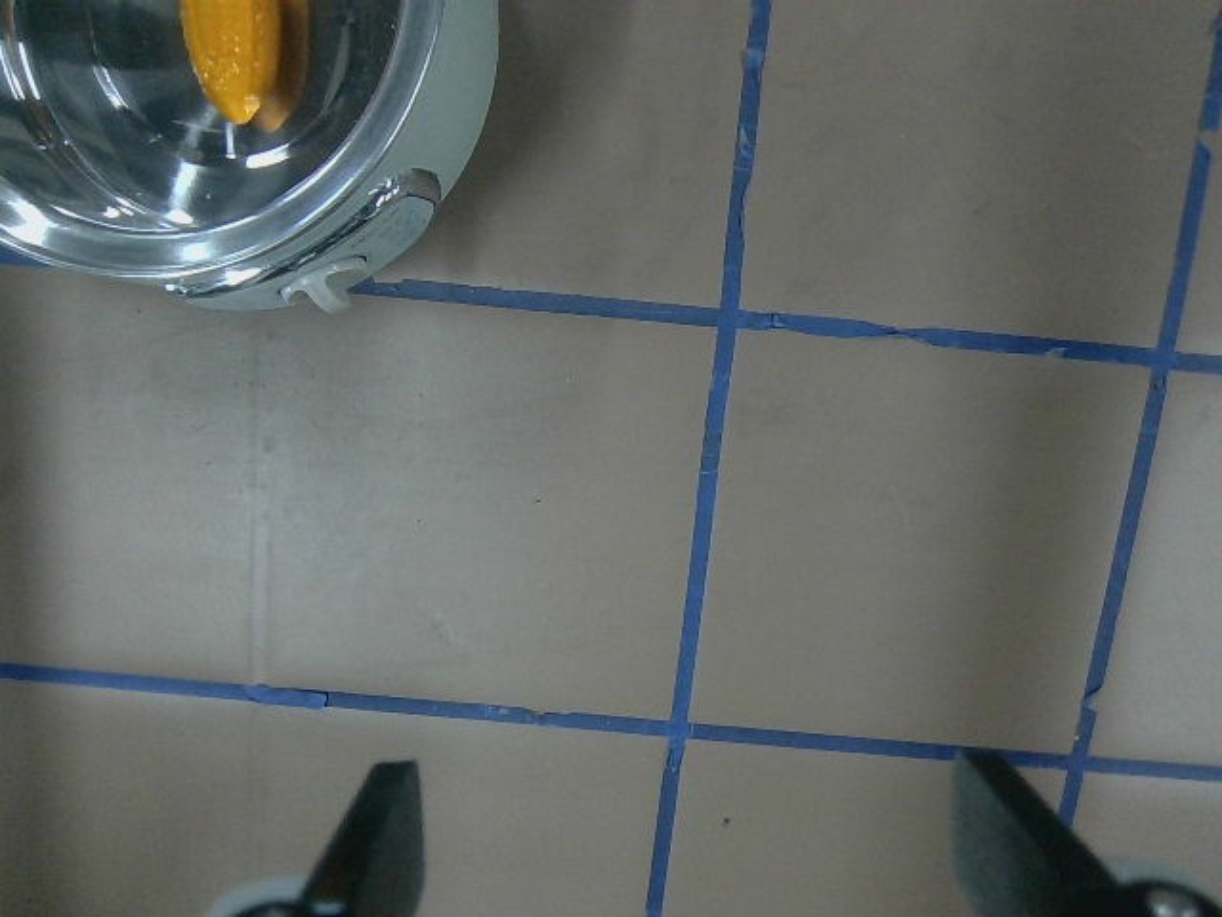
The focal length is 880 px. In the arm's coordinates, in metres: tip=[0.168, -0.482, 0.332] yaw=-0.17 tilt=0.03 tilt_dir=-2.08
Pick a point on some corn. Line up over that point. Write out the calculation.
Corn: pixel (231, 37)
Going straight down, the gripper lands at: (646, 488)
Gap right in the picture ~ -0.176 m
Gap up in the picture ~ 0.211 m
Picture right, in the arm's axes = (cos(yaw), sin(yaw)) = (cos(-0.17), sin(-0.17)) = (0.986, -0.169)
Picture up, in the arm's axes = (-sin(yaw), cos(yaw)) = (0.169, 0.986)
Move = gap right * picture right + gap up * picture up = -0.176 * (0.986, -0.169) + 0.211 * (0.169, 0.986) = (-0.138, 0.238) m
Target = tip + move = (0.168, -0.482) + (-0.138, 0.238) = (0.030, -0.244) m
Distance to move = sqrt((-0.138)**2 + 0.238**2) = 0.275 m
Lined up to begin with (within 0.02 m)? 0.275 >= 0.02, so no
